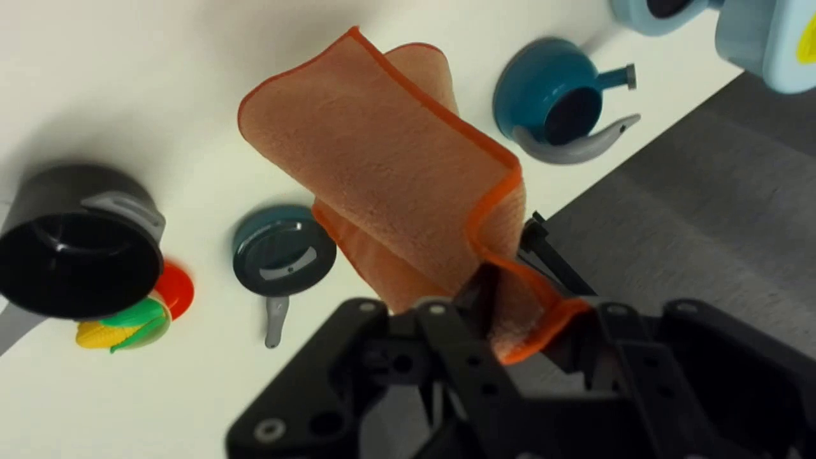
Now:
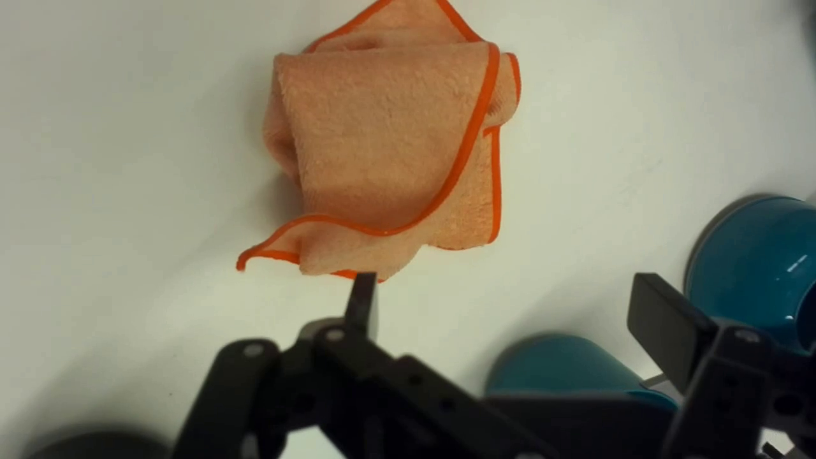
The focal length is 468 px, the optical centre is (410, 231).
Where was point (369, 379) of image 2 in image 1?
on the gripper
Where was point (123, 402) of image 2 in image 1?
[83, 142]
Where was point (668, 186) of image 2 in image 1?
[487, 23]
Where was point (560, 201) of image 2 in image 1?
[408, 25]
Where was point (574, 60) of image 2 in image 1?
out of view
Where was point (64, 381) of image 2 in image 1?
[35, 121]
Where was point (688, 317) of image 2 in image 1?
on the gripper
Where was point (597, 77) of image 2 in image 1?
out of view
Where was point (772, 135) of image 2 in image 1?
out of view
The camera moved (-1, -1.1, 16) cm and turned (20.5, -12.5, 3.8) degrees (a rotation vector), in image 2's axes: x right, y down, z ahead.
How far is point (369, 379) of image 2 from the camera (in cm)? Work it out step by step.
Match in image 1: it moves with the camera, so can't triangulate
Estimated depth ≈ 9.3 cm
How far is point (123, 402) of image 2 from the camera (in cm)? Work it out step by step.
Match in image 1: (83, 142)
Lens distortion: small
Corrected for the turn = (83, 142) rotated by (-20.5, 12.5, -3.8) degrees = (217, 329)
Parallax in x = 217 − 123 = 94 px
Pixels from centre = 217 − 410 = -193 px
Depth = (focal length × move right − pixels from centre × move ahead) / parallax = (468 × (-1) − (-193) × 16) / 94 = (-468 − (-3088)) / 94 = 2620 / 94 = 27.9 cm
